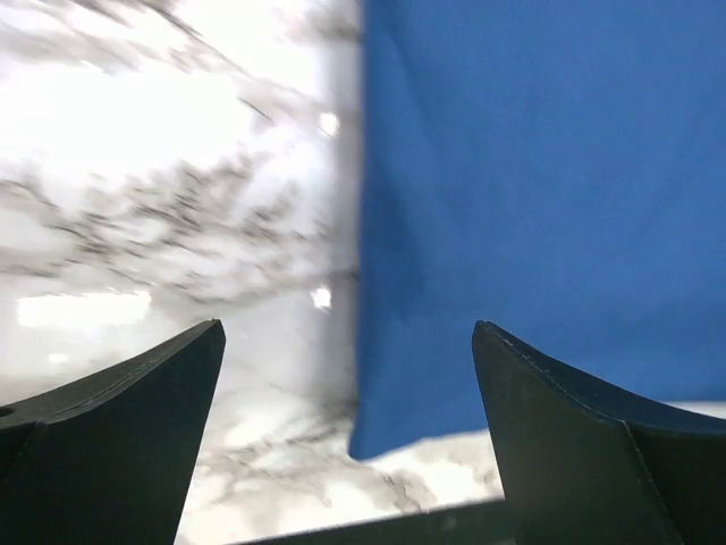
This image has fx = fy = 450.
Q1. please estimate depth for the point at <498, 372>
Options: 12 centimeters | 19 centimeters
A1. 12 centimeters

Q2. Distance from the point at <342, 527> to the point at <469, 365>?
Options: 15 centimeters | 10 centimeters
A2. 15 centimeters

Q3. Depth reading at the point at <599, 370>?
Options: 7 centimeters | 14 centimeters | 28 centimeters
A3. 28 centimeters

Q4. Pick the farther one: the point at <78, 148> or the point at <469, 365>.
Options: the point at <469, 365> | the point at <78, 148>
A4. the point at <469, 365>

